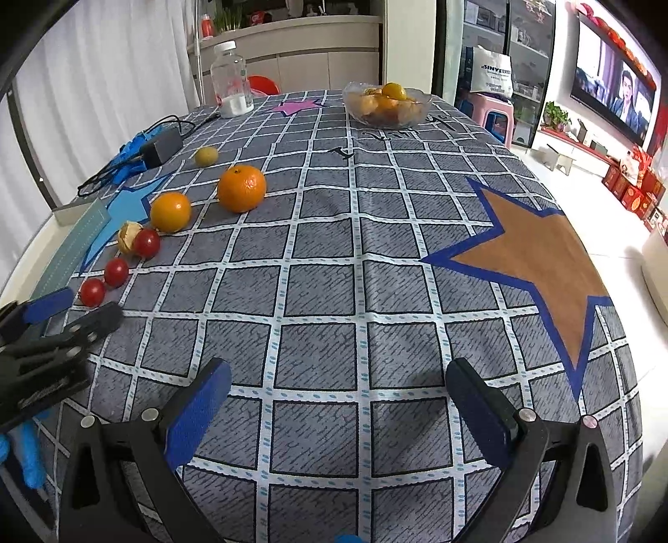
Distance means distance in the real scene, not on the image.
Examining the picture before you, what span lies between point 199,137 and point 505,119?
1.736m

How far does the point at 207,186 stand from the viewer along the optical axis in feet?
0.721

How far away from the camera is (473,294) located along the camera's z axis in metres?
0.133

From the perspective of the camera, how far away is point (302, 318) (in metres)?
0.129

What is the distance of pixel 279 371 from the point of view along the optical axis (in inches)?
4.43

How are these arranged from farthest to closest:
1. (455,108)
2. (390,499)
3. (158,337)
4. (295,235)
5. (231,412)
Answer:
(455,108), (295,235), (158,337), (231,412), (390,499)

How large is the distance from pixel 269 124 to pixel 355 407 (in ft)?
1.249

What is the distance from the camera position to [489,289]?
0.134 meters

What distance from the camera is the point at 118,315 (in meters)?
0.129

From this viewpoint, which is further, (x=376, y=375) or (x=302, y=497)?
(x=376, y=375)

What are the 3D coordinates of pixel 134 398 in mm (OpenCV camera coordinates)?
(-113, 64, 100)

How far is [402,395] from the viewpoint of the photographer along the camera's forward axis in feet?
0.342

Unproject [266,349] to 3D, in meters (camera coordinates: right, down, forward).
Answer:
(-0.034, 0.031, 0.120)

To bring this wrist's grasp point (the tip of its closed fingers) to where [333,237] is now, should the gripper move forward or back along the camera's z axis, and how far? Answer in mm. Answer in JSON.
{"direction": "forward", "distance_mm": 34}

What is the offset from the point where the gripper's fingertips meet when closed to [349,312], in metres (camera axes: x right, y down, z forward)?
(0.006, -0.023, 0.001)

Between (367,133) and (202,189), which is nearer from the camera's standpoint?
(202,189)

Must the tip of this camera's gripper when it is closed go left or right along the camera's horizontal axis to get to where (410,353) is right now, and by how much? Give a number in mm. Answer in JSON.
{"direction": "right", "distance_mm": 34}

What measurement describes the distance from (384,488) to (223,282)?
138 millimetres

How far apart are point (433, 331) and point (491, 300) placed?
0.143 feet

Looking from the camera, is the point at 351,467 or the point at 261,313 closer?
the point at 351,467

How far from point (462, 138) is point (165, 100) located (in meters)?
1.518

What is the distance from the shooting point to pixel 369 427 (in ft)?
0.317

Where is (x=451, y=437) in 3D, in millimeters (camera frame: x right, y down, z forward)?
(50, 67, 90)

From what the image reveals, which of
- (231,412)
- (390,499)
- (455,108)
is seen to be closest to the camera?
(390,499)

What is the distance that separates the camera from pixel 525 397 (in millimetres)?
94

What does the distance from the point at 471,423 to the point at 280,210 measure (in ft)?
0.586

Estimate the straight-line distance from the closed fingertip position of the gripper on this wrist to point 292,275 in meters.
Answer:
0.052
